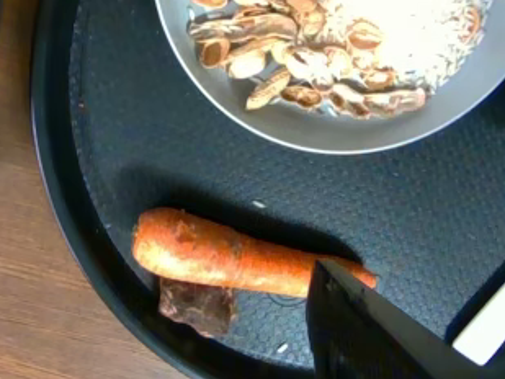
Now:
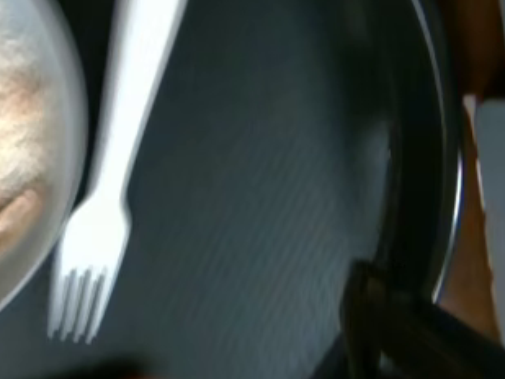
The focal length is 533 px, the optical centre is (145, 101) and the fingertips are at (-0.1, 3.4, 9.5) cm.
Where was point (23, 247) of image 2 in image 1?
[385, 125]
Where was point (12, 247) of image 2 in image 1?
[379, 119]
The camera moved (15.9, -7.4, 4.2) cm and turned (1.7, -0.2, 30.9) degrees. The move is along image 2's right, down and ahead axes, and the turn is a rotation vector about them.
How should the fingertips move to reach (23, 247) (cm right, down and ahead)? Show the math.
Match in image 1: (385, 125)
Lens distortion: small
Without the rotation = (385, 125) rotated by (-1.7, 0.2, -30.9) degrees = (369, 13)
Shift in x = 369 - 23 = 346 px
Pixels from centre = 369 - 145 = 224 px
Depth = (focal length * move right - pixels from centre * move ahead) / shift = (533 * 15.9 - 224 * 4.2) / 346 = (8474.7 - 940.8) / 346 = 7533.9 / 346 = 21.8 cm
Right of the camera = (x - centre x) * depth / focal length = (23 - 145) * 21.8 / 533 = -5.0 cm
Down from the camera = (y - centre y) * depth / focal length = (247 - 101) * 21.8 / 533 = 6.0 cm
From the fingertips = (right, down, depth) - fingertips = (-5.0, 6.0, 21.8) - (-0.1, 3.4, 9.5) = (-4.9, 2.6, 12.3) cm
Would closing now pinch that exact spot? no
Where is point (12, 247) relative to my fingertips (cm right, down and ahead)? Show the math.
Match in image 1: (379, 119)
Lens distortion: small
Without the rotation = (379, 119) rotated by (-1.7, 0.2, -30.9) degrees = (361, 11)
Shift in x = 361 - 12 = 349 px
Pixels from centre = 361 - 145 = 216 px
Depth = (focal length * move right - pixels from centre * move ahead) / shift = (533 * 15.9 - 216 * 4.2) / 349 = (8474.7 - 907.2) / 349 = 7567.5 / 349 = 21.7 cm
Right of the camera = (x - centre x) * depth / focal length = (12 - 145) * 21.7 / 533 = -5.4 cm
Down from the camera = (y - centre y) * depth / focal length = (247 - 101) * 21.7 / 533 = 5.9 cm
From the fingertips = (right, down, depth) - fingertips = (-5.4, 5.9, 21.7) - (-0.1, 3.4, 9.5) = (-5.3, 2.5, 12.2) cm
Would closing now pinch that exact spot? no
